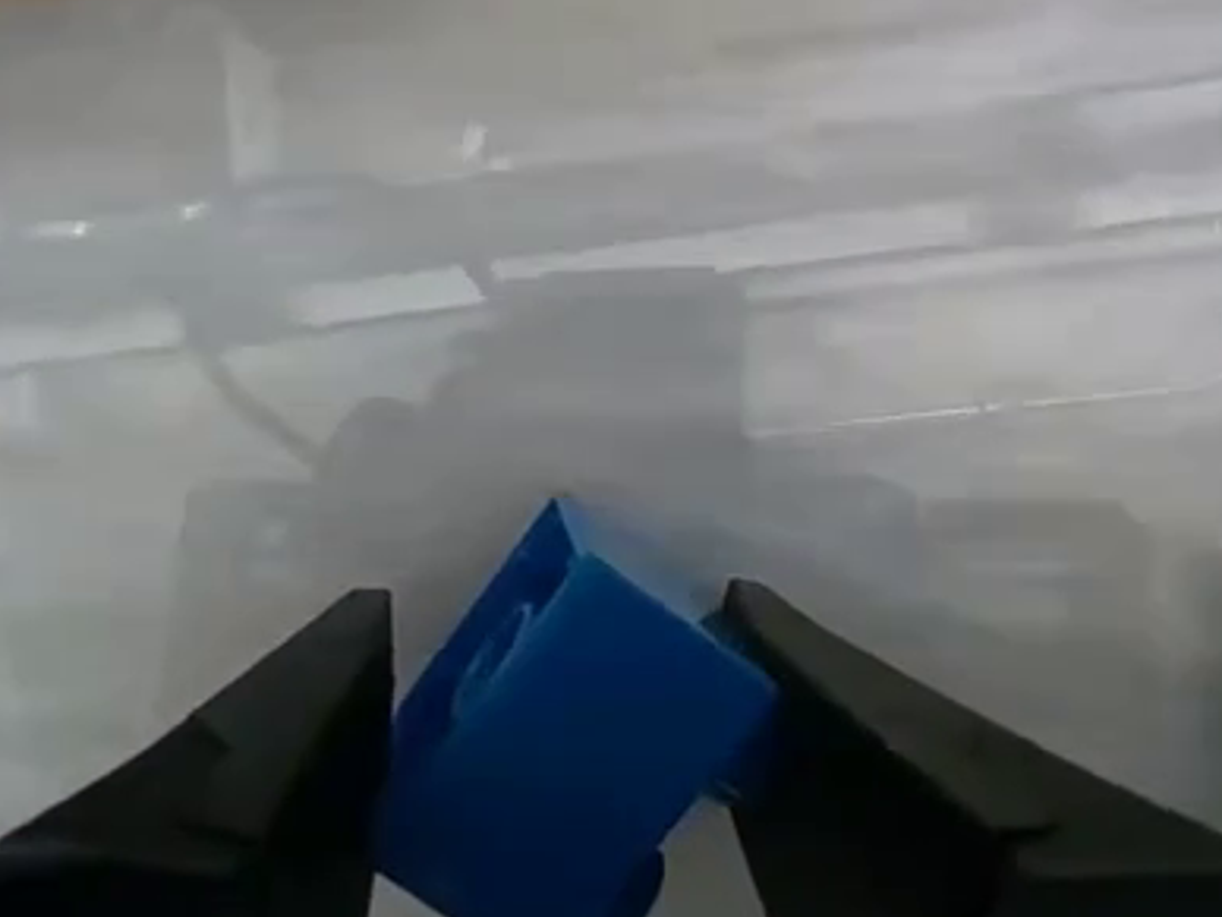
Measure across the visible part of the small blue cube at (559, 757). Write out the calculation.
True size ≈ 3.1 cm
Edges: (446, 916), (667, 606)
Apparent size = √((667 − 446)² + (916 − 606)²) = 381 px
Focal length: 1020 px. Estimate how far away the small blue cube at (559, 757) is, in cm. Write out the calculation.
Distance = focal length × true size / apparent size = 1020 × 3.1 / 381 = 8.3 cm
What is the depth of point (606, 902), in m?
0.083
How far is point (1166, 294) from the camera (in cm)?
10.7
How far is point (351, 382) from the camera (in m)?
0.121
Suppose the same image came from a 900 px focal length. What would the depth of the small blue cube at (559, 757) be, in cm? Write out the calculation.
Distance = focal length × true size / apparent size = 900 × 3.1 / 381 = 7.3 cm
